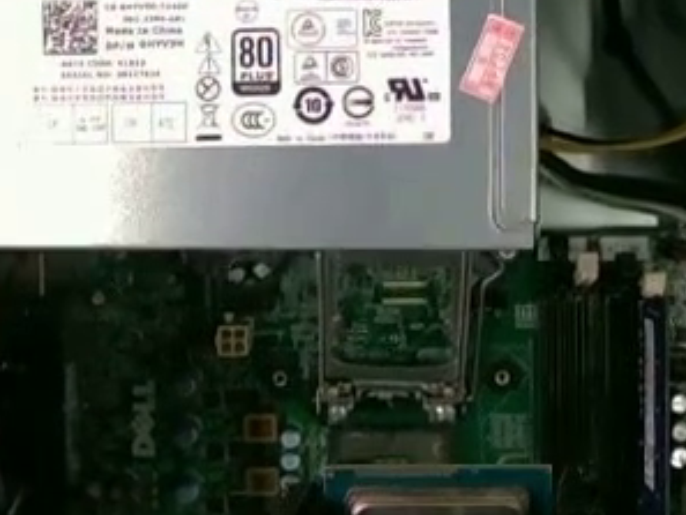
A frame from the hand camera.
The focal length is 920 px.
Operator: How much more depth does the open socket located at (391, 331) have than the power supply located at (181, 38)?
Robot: ~14.8 cm
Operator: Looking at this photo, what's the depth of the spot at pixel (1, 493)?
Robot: ~25.1 cm
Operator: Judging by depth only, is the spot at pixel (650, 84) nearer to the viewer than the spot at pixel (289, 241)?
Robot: No
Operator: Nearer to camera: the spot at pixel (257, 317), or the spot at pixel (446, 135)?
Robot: The spot at pixel (446, 135)
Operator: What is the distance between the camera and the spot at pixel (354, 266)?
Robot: ~31.2 cm
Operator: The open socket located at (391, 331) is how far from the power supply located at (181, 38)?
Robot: ~16.8 cm
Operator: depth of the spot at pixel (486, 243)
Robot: ~16.8 cm
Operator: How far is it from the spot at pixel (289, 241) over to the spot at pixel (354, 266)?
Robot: ~14.3 cm
